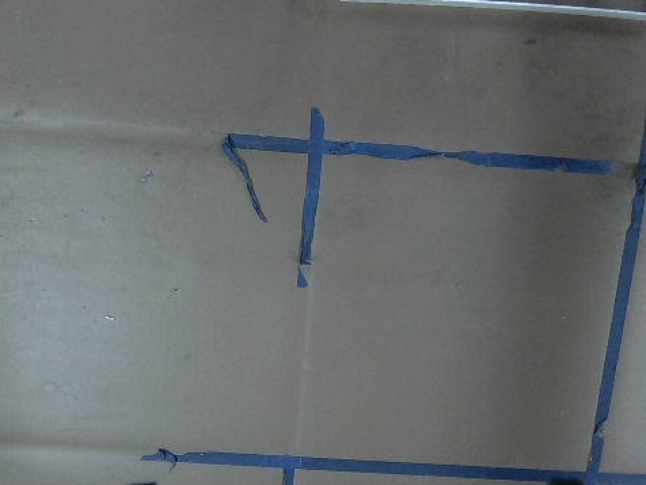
Could you estimate how far pixel 519,235 is from the camera? Close to 0.470 m.
What depth does the camera see pixel 635,443 at? 0.499 m.
I want to know how far pixel 335,319 is from the camera. I'd estimate 0.469 m.
closer one? pixel 517,481 / pixel 121,6 Going with pixel 121,6.
Quick one: depth of pixel 357,174? The depth is 0.456 m.
Quick check: how far is pixel 357,174 from pixel 121,6? Straight line: 0.198 m.
From pixel 335,319, how far is pixel 635,443? 0.259 m
